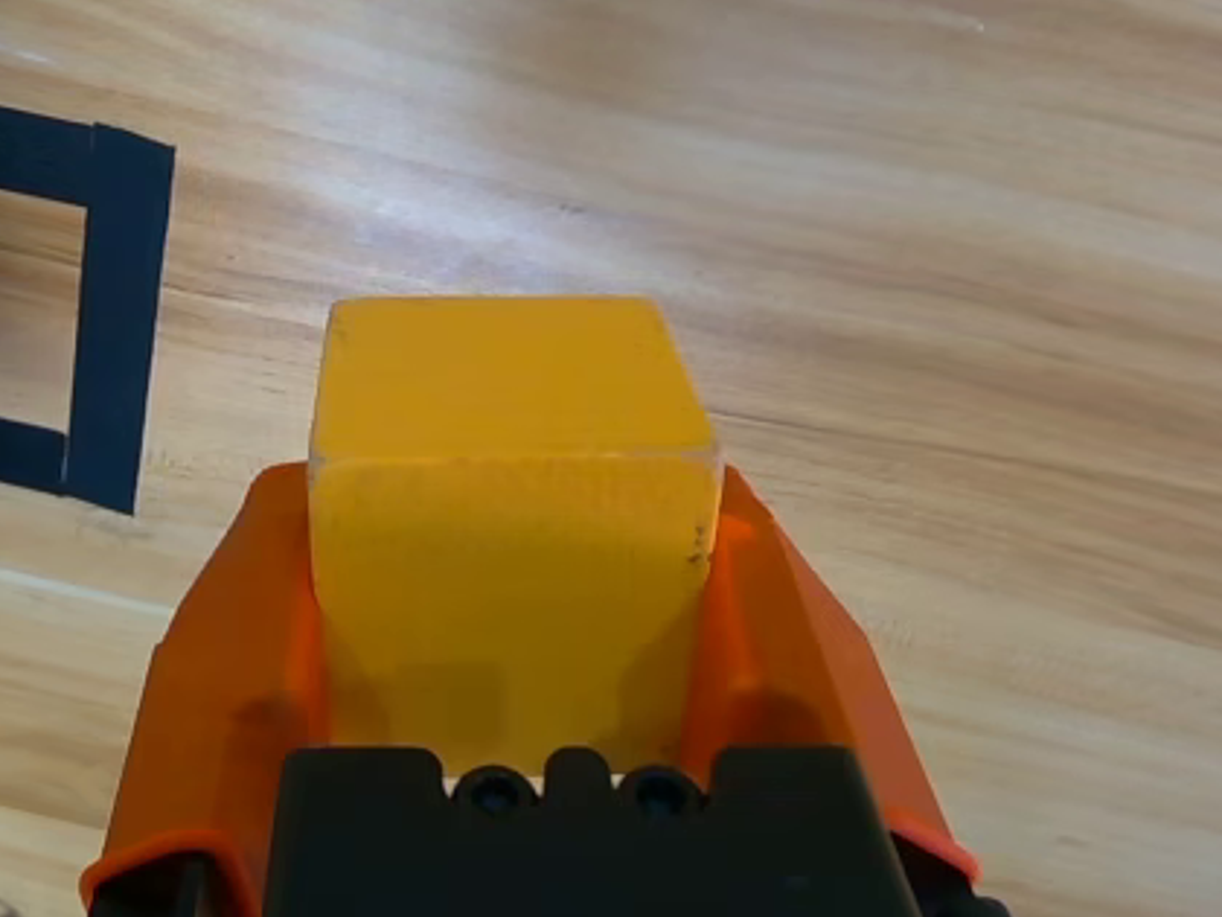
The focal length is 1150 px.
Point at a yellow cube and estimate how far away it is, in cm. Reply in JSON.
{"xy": [516, 455], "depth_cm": 11.0}
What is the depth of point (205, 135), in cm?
26.3
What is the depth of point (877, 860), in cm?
7.4
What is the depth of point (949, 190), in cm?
25.3
